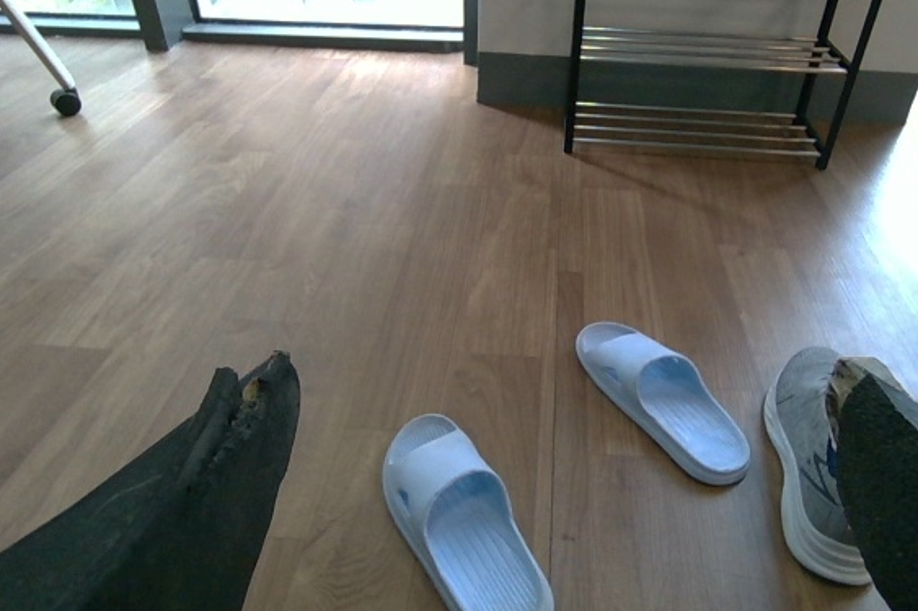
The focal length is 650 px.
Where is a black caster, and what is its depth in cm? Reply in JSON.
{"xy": [64, 98], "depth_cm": 144.3}
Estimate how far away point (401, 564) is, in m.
0.59
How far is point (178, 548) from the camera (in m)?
0.07
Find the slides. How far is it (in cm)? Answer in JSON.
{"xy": [465, 525], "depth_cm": 58.1}
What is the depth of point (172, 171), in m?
1.21
